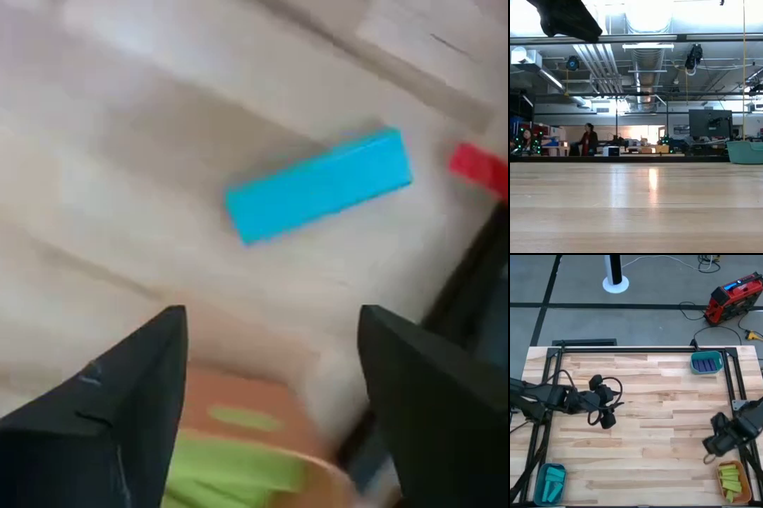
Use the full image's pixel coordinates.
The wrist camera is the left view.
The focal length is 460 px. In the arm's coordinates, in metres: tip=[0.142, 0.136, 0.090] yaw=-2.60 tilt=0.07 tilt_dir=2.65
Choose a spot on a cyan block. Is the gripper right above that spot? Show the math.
Cyan block: pixel (317, 187)
Spot straight below the gripper: (257, 206)
Offset right in the picture ≈ 0.025 m
Offset up in the picture ≈ 0.008 m
Picture right, in the arm's axes = (cos(yaw), sin(yaw)) = (cos(-2.60), sin(-2.60)) = (-0.857, -0.516)
Picture up, in the arm's axes = (-sin(yaw), cos(yaw)) = (0.516, -0.857)
Move = offset right · picture right + offset up · picture up = 0.025 · (-0.857, -0.516) + 0.008 · (0.516, -0.857) = (-0.017, -0.020) m
Target = tip + move = (0.142, 0.136) + (-0.017, -0.020) = (0.125, 0.116) m
Length of the move = √((-0.017)² + (-0.020)²) = 0.026 m
Lined up (within 0.02 m)? 0.026 ≥ 0.02, so no
